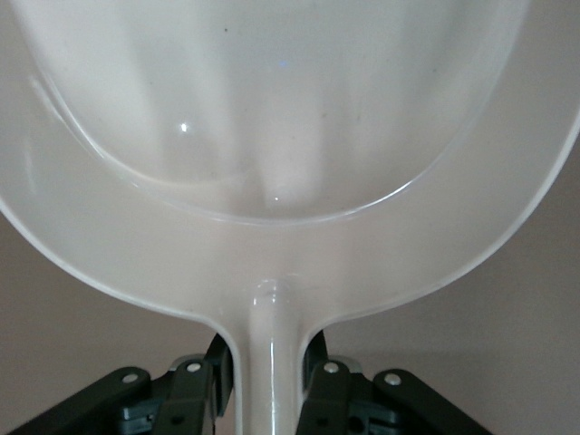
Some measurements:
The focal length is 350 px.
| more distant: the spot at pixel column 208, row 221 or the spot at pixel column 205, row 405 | The spot at pixel column 208, row 221. |
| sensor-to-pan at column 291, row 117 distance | 15.8 centimeters. |
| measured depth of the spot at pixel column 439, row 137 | 15.5 centimeters. |
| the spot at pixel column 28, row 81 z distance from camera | 14.2 centimeters. |
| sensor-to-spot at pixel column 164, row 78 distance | 15.1 centimeters. |
